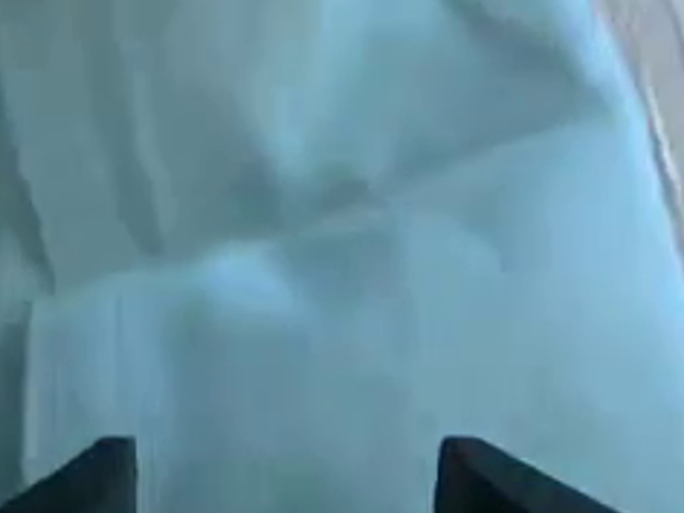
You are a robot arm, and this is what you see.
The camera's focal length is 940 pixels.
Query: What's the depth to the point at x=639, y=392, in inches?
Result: 7.0 in
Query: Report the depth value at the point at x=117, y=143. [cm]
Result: 19.9 cm
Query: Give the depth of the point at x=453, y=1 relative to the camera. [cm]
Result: 22.2 cm
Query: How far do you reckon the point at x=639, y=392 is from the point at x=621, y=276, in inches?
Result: 1.0 in
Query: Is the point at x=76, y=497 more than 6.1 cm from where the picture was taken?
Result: Yes
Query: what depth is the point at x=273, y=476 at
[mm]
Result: 164 mm
